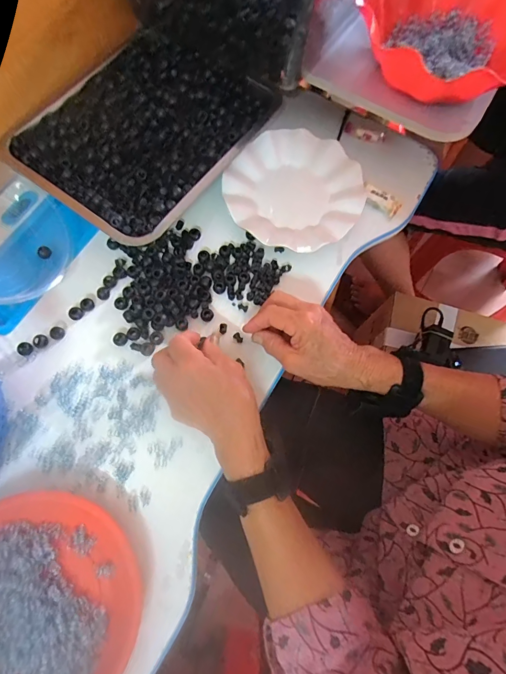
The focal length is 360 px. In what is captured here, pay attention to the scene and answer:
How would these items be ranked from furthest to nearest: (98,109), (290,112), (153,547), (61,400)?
1. (290,112)
2. (98,109)
3. (61,400)
4. (153,547)

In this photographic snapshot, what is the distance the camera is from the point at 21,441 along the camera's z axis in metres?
0.386

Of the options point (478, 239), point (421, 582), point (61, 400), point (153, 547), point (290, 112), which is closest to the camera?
point (421, 582)

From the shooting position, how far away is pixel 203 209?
479 millimetres

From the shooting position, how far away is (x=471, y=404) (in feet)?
1.192

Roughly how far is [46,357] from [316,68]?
0.488m

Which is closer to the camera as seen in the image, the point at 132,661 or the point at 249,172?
the point at 132,661

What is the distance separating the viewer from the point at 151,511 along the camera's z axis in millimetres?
372

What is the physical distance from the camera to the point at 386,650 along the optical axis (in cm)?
28.4

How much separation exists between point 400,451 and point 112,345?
37.1 cm

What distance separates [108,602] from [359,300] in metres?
0.985

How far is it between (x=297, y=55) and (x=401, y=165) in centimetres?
20.7

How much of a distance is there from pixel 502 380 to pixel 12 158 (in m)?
0.607

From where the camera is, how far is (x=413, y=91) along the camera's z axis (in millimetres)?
446

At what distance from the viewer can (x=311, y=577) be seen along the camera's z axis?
0.294m

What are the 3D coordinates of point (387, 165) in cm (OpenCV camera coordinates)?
(19.1, -24.2, 52.3)

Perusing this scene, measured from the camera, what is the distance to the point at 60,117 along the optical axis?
1.506ft

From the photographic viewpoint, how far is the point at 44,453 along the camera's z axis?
1.260 ft

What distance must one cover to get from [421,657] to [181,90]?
2.040 feet

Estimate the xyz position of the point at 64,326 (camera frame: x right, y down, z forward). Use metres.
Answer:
(-0.222, -0.012, 0.425)

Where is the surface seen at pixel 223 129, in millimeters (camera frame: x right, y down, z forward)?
(-39, -271, 480)

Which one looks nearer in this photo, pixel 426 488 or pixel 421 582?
pixel 421 582
